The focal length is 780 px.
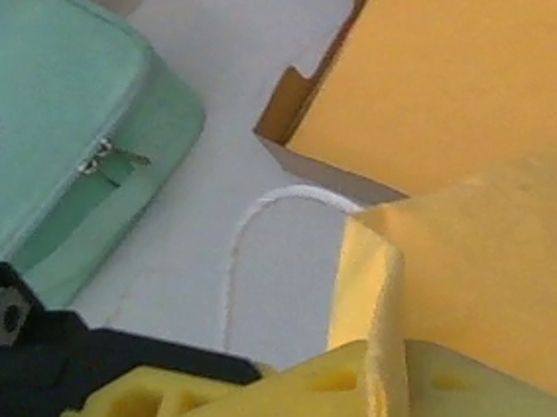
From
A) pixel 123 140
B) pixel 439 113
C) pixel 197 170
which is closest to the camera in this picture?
pixel 439 113

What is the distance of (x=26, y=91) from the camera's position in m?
0.613

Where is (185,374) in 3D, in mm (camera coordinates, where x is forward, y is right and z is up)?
(169, -18, -34)

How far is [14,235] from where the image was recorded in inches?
21.85

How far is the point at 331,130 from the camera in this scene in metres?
0.564

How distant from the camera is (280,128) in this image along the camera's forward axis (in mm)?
564

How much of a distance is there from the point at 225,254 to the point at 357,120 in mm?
137

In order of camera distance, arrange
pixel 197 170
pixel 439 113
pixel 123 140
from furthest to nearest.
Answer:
pixel 197 170, pixel 123 140, pixel 439 113

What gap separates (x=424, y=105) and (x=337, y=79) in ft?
0.248

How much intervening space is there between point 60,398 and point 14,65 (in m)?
0.518

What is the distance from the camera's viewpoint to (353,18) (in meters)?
0.594

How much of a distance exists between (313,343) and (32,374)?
36.7 centimetres

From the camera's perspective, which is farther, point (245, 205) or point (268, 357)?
point (245, 205)

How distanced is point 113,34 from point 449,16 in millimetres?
254

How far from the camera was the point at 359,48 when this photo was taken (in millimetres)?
582

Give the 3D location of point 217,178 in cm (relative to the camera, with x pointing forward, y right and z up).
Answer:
(61.4, -4.6, 2.5)

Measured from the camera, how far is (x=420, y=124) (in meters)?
0.534

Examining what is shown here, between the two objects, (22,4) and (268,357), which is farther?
(22,4)

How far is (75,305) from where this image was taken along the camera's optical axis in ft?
2.035

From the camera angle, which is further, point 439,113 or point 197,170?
point 197,170

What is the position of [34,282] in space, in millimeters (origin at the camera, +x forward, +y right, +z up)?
(580, -169, -49)

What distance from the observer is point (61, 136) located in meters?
0.575

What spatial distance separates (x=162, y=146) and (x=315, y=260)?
15.3cm
